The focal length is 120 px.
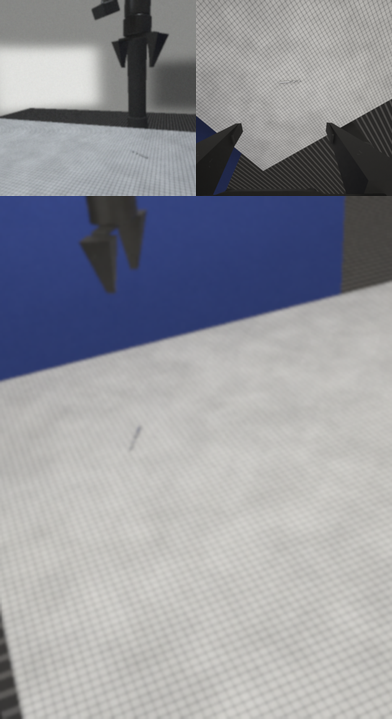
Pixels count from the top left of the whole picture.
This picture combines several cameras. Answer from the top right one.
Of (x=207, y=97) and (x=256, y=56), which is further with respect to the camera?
(x=207, y=97)

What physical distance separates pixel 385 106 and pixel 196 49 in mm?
1733

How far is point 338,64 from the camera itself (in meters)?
0.329

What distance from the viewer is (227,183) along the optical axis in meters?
0.558

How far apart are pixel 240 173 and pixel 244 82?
6.225 ft

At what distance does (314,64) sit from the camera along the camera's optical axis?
327 millimetres

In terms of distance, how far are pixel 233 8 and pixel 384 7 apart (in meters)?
0.338

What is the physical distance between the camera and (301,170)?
1792mm

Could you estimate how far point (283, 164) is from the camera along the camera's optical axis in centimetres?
172.9

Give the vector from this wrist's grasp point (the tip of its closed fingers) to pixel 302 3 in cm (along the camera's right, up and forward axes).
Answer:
(2.8, 23.7, 14.8)

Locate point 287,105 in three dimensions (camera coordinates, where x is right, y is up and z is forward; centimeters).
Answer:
(-1.9, -2.2, 36.9)

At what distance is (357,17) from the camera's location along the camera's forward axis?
0.289 m

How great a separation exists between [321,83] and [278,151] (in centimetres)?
27.9

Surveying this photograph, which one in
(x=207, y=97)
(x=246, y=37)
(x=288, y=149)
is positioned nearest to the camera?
(x=246, y=37)

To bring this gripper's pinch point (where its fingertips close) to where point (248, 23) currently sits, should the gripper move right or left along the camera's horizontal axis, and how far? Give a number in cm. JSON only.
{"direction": "left", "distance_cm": 9.3}

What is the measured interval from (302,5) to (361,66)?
20.9cm

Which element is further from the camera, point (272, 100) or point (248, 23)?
point (272, 100)

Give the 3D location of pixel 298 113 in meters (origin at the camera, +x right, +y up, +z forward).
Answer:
(0.014, -0.049, 0.382)

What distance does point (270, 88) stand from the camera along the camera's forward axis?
34.6cm

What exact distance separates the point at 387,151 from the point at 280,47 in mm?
2112

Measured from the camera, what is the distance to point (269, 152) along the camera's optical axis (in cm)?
43.7

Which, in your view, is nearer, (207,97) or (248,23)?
(248,23)

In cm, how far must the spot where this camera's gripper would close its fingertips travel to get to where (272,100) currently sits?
24.2

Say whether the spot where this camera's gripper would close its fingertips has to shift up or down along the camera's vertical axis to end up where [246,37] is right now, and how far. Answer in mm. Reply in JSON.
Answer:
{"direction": "up", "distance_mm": 171}

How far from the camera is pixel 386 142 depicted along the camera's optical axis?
1.656 meters

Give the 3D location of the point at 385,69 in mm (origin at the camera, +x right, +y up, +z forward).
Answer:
(251, 77, 340)

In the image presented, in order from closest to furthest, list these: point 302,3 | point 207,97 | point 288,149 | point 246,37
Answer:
point 302,3, point 246,37, point 207,97, point 288,149
